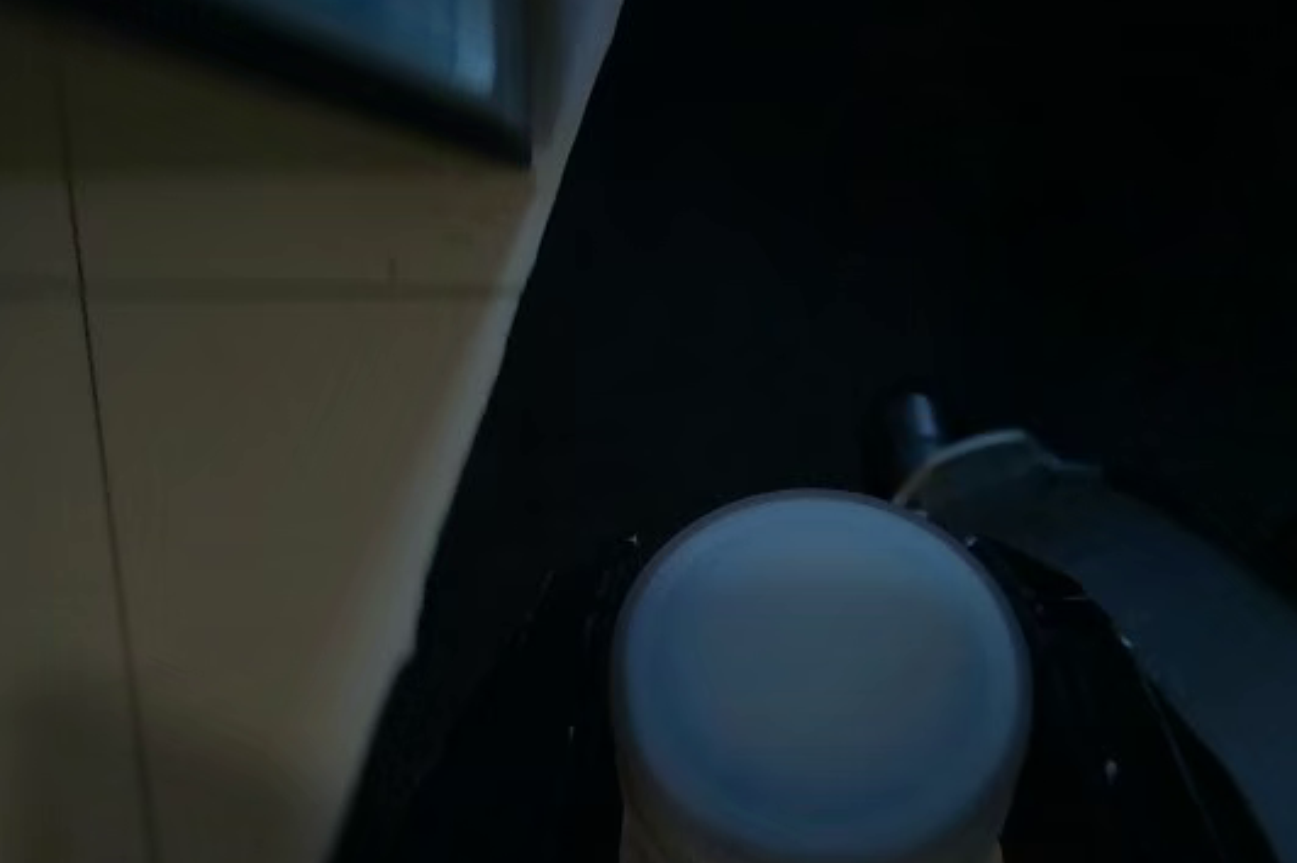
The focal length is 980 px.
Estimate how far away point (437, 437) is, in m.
0.656
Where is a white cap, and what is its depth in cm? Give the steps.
Position in the image: (825, 710)
Edges: (618, 720), (1027, 720)
Size in pixels = 1027 - 618 = 409 px
Actual size ~ 3.2 cm
Depth = focal length * actual size / size in pixels = 980 * 3.2 / 409 = 7.7 cm
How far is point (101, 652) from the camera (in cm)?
77.6
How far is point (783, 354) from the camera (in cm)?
60.9
